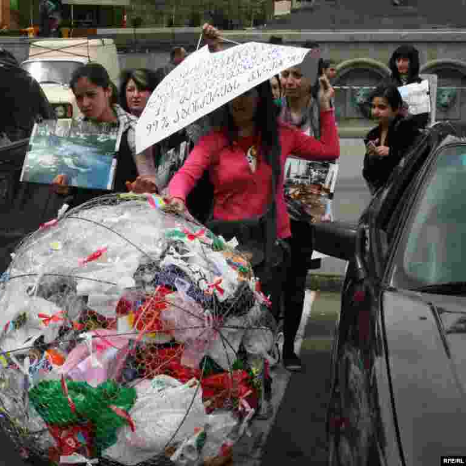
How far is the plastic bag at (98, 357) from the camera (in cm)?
324.2
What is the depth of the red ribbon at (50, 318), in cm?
335.2
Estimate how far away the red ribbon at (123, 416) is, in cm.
314.5
